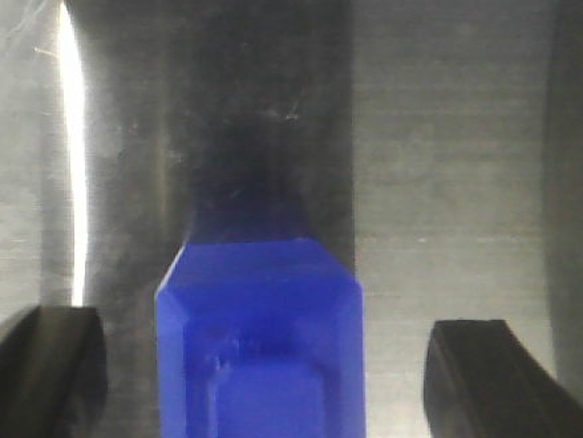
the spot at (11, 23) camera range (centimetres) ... 19.2
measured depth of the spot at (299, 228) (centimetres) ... 20.7
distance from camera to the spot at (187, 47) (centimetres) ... 19.9
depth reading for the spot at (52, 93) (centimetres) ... 19.5
